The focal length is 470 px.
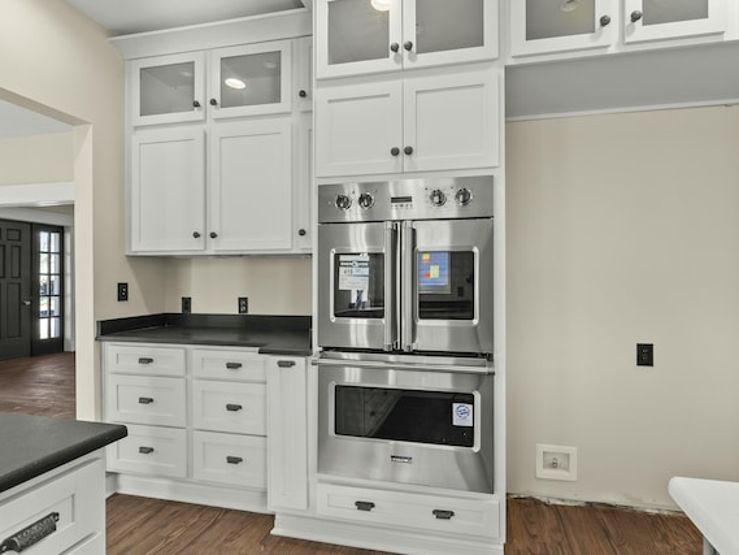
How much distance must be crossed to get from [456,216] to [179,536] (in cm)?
198

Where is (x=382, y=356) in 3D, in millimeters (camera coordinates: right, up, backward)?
(59, -350, -2089)

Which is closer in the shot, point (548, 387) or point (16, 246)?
point (548, 387)

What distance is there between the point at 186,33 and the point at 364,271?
1.81m

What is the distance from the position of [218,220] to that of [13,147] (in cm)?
270

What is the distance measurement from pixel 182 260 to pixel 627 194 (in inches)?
108

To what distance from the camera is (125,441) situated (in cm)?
271

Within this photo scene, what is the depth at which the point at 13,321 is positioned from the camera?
6.94m

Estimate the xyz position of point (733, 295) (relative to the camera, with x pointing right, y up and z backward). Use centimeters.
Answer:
(179, -9, -225)

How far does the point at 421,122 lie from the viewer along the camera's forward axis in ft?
6.77

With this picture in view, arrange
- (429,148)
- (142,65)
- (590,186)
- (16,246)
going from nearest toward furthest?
(429,148)
(590,186)
(142,65)
(16,246)

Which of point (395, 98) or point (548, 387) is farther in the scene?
point (548, 387)

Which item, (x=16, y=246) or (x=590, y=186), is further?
(x=16, y=246)

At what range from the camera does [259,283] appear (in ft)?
10.1

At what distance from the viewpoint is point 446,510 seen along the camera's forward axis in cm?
200

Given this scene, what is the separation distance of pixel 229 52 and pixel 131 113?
2.39 ft

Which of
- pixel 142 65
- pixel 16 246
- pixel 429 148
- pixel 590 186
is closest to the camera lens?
pixel 429 148

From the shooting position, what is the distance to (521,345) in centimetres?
253

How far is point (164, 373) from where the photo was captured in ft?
8.61

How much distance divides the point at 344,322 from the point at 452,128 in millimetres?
979

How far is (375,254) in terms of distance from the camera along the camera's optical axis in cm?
211

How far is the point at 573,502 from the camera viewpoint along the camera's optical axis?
2453mm

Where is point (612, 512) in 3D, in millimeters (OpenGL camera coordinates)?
(1237, -1196, -2359)
